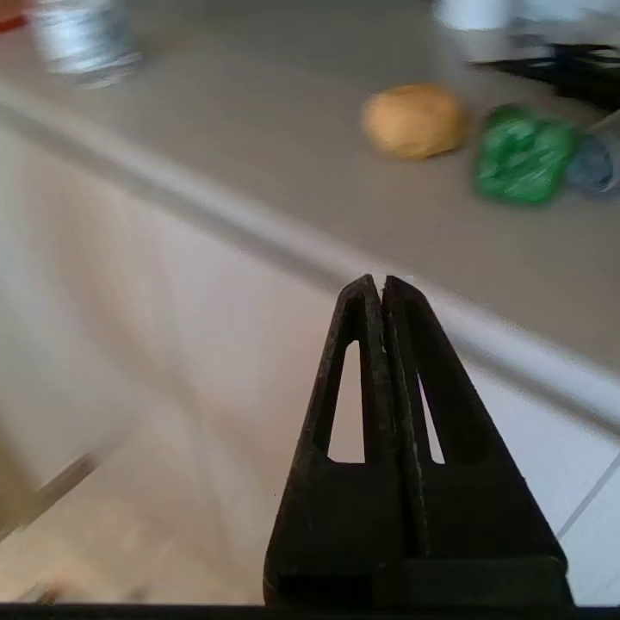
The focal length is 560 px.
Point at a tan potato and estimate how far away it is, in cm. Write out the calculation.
Position in the image: (412, 114)
Endpoints: (415, 84), (415, 158)
Span in the image = 158 - 84 = 74 px
Actual span ≈ 6.1 cm
Depth = focal length × actual span / span in the image = 560 × 6.1 / 74 = 46.2 cm
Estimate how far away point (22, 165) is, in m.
0.571
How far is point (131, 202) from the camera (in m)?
0.499
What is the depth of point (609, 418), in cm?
34.9
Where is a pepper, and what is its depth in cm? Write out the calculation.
Position in the image: (527, 147)
Endpoints: (508, 201), (536, 115)
Span in the image = √((536 - 508)² + (201 - 115)²) = 90 px
Actual span ≈ 6.3 cm
Depth = focal length × actual span / span in the image = 560 × 6.3 / 90 = 39.2 cm
